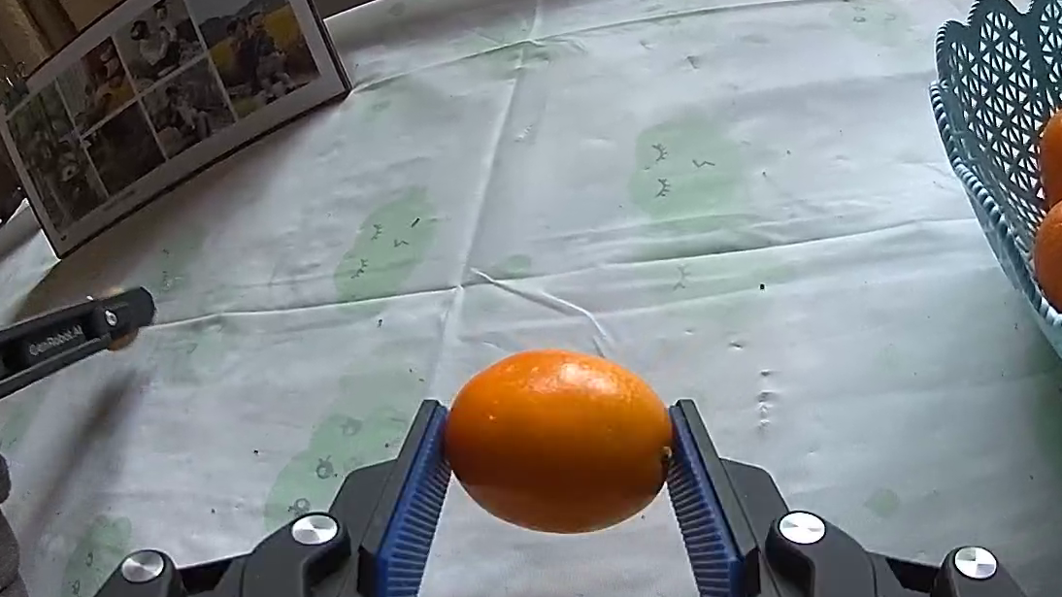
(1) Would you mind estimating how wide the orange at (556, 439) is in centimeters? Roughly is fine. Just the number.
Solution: 4
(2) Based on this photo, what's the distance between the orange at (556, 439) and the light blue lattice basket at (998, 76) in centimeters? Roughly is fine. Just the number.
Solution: 19
